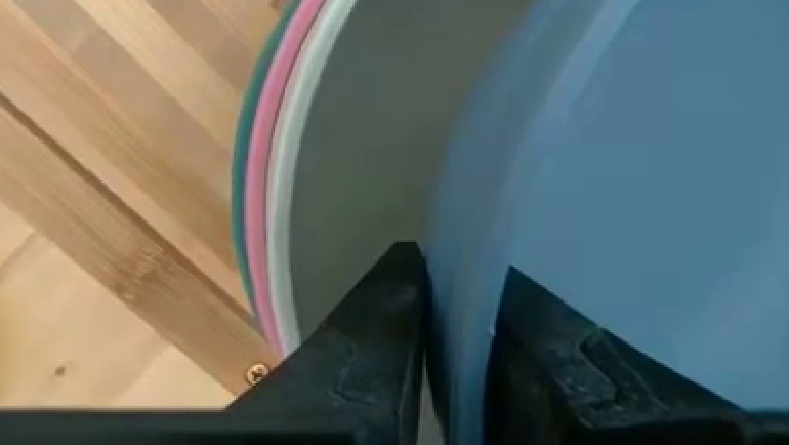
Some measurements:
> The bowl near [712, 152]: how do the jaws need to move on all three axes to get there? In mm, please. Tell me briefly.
The move is 57 millimetres to the right, 9 millimetres up and 33 millimetres forward.
